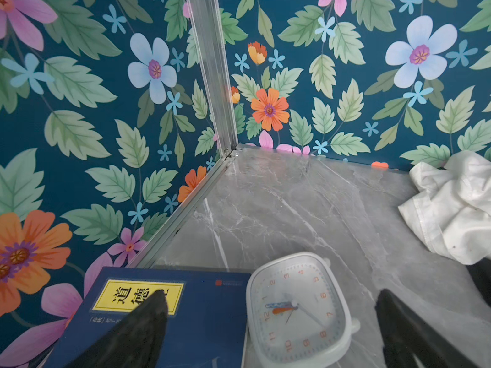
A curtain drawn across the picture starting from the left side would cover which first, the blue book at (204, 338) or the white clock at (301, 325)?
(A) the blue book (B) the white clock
A
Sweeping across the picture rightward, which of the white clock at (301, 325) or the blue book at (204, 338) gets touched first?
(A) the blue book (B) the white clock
A
